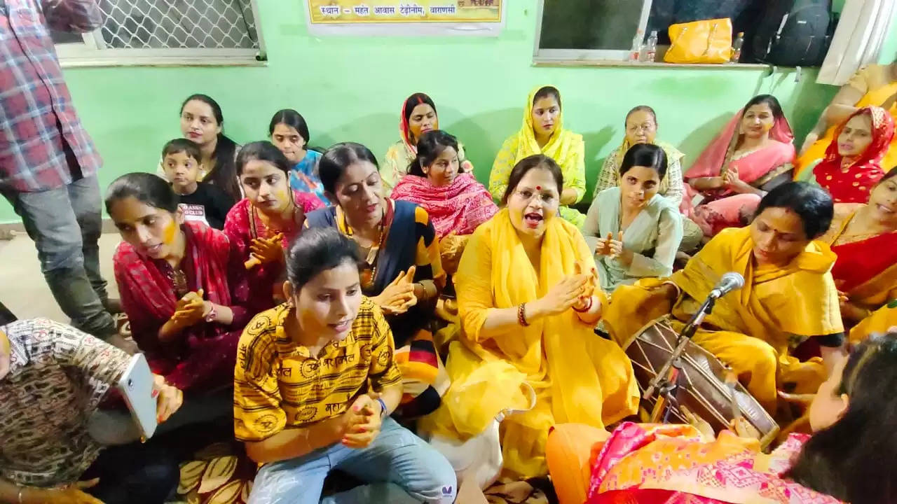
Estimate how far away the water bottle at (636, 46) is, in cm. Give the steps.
Edges: (639, 28), (632, 61)
Real span ~ 24.5 cm
Span in pixels = sqrt((639 - 632)**2 + (61 - 28)**2) = 34 px
Focal length ~ 450 px
Distance = focal length * real span / span in pixels = 450 * 24.5 / 34 = 324.3 cm
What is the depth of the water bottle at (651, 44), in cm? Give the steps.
Edges: (652, 30), (648, 62)
Real span ~ 22.9 cm
Span in pixels = sqrt((652 - 648)**2 + (62 - 30)**2) = 32 px
Distance = focal length * real span / span in pixels = 450 * 22.9 / 32 = 322.0 cm
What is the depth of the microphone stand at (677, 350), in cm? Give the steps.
Edges: (717, 288), (647, 398)
Real span ~ 40.4 cm
Span in pixels = sqrt((717 - 647)**2 + (398 - 288)**2) = 130 px
Distance = focal length * real span / span in pixels = 450 * 40.4 / 130 = 139.8 cm
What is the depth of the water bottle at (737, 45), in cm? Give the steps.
Edges: (740, 31), (734, 63)
Real span ~ 23.7 cm
Span in pixels = sqrt((740 - 734)**2 + (63 - 31)**2) = 33 px
Distance = focal length * real span / span in pixels = 450 * 23.7 / 33 = 323.2 cm
